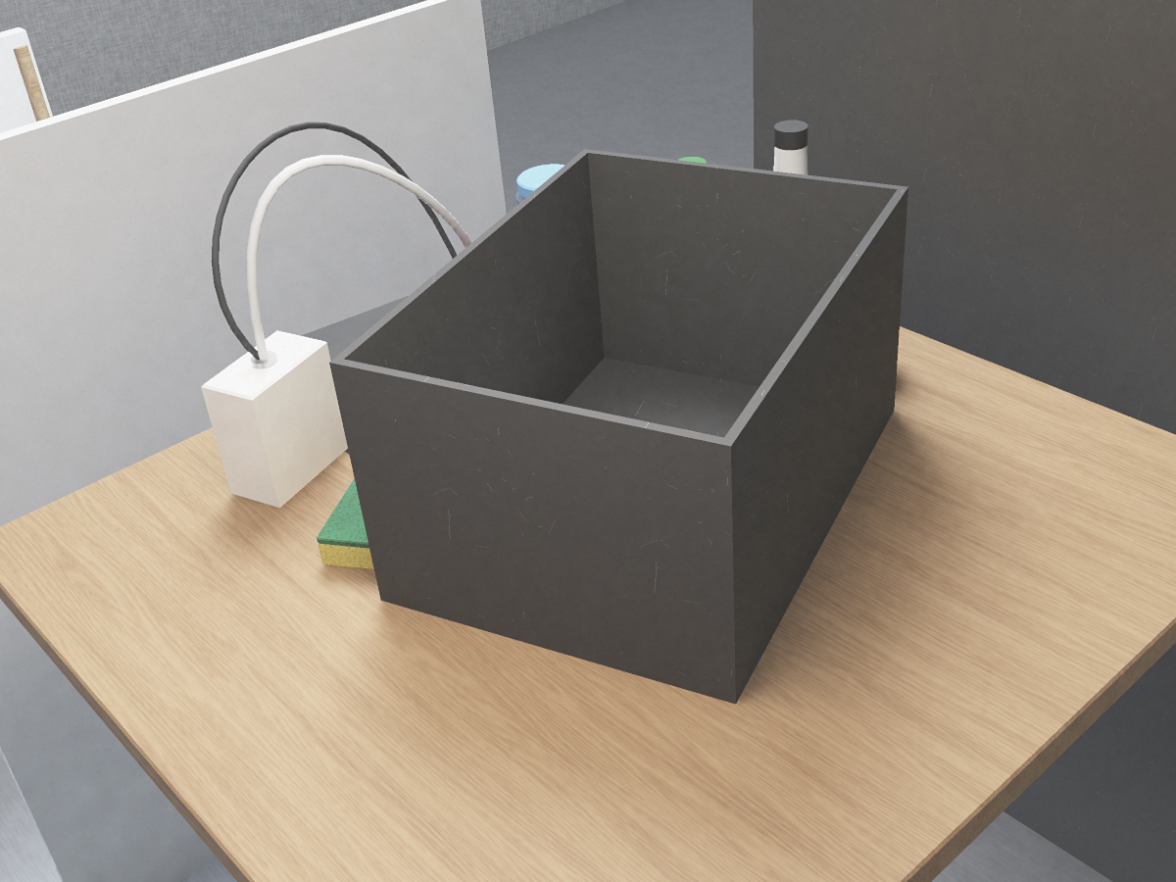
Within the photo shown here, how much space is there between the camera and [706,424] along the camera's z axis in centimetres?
121.7

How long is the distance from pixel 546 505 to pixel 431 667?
170mm

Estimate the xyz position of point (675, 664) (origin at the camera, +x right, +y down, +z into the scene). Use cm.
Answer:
(6.2, 15.8, 93.6)

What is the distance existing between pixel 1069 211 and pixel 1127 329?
13.8cm

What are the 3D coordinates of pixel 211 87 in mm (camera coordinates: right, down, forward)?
(-415, -389, 1460)

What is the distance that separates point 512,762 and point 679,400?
45.8 cm

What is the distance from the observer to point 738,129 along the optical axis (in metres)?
4.06

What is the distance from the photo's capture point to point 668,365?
1.30 m

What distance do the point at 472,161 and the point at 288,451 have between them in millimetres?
707

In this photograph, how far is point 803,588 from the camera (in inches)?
40.37

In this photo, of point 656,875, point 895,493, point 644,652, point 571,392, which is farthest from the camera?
point 571,392

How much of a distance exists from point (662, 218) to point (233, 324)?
0.39m

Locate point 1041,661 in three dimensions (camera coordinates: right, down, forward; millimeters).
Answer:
(322, 156, 942)

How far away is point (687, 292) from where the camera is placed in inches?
48.90

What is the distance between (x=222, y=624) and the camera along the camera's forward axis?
3.420ft

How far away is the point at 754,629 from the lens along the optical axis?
93.4cm

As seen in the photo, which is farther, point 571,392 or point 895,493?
point 571,392

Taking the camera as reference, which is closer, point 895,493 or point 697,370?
point 895,493

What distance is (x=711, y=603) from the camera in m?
0.89

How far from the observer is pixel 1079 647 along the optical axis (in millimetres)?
950

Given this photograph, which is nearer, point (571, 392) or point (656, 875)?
point (656, 875)

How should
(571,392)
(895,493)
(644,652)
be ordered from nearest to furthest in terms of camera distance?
1. (644,652)
2. (895,493)
3. (571,392)

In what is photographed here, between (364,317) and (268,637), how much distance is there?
509 millimetres
